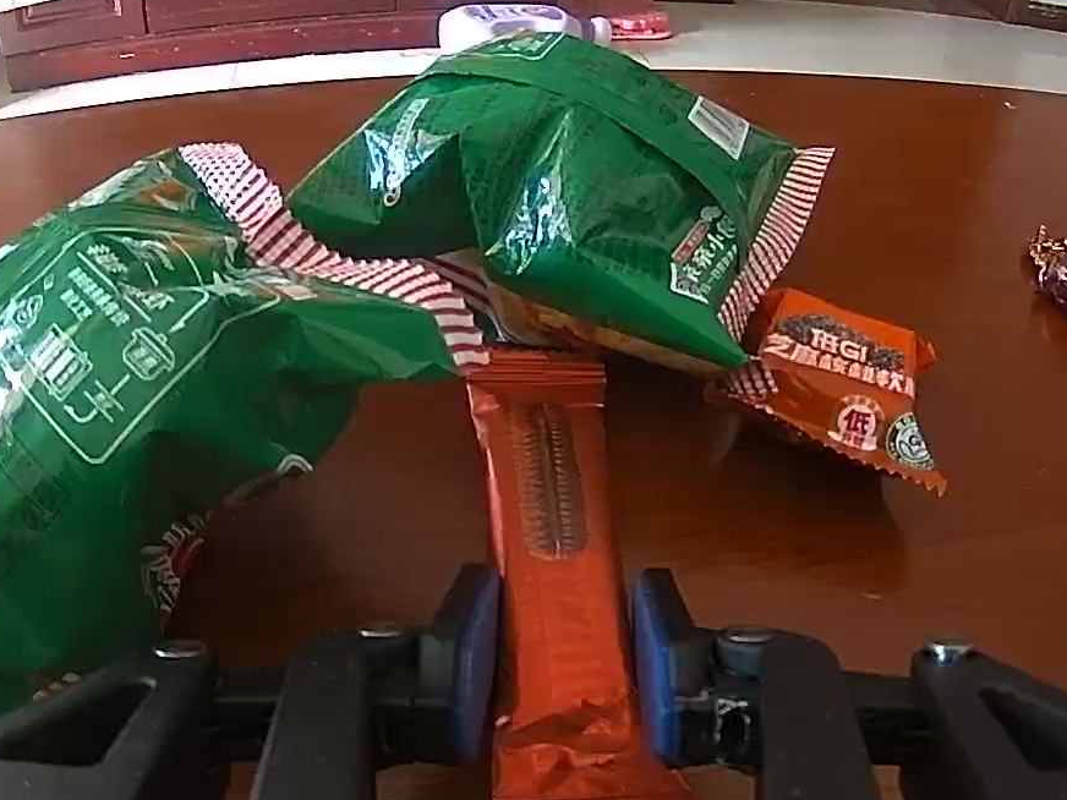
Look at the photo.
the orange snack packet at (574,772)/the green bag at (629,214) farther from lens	green bag
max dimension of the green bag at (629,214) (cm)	10
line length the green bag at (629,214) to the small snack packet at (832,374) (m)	0.06
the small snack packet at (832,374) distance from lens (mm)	194
